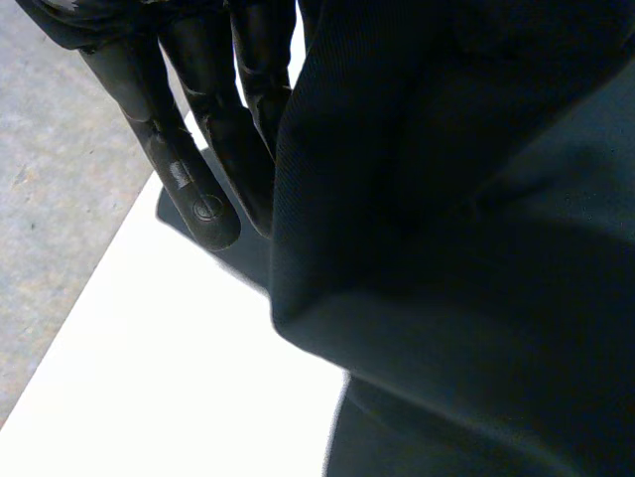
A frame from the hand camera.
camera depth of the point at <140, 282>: 47.6 cm
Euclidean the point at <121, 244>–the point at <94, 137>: 16.4 cm
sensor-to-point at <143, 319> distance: 43.7 cm
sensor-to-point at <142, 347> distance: 41.5 cm
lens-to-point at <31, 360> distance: 56.4 cm
